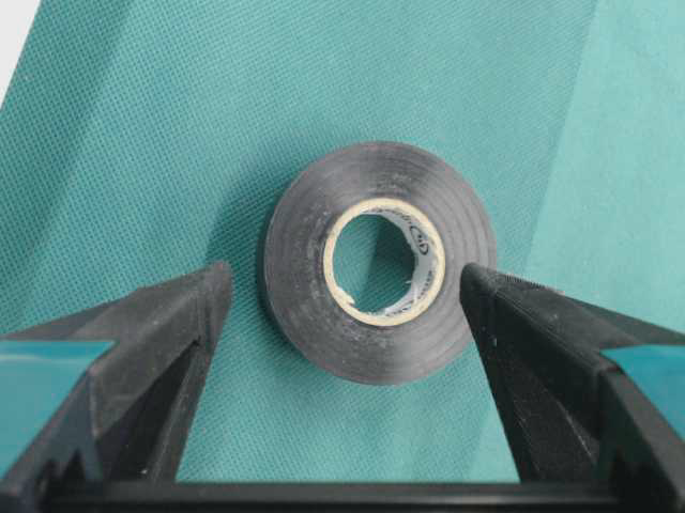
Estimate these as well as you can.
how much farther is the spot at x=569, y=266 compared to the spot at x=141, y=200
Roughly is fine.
Approximately 35 mm
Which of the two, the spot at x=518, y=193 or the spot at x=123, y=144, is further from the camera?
The spot at x=518, y=193
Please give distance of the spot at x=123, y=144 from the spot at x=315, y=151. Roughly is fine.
Approximately 57 mm
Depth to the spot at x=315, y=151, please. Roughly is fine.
Approximately 212 mm
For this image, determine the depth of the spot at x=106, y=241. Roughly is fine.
Approximately 195 mm
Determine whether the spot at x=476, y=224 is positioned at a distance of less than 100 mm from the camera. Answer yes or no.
No
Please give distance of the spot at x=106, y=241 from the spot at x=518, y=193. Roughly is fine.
Approximately 133 mm
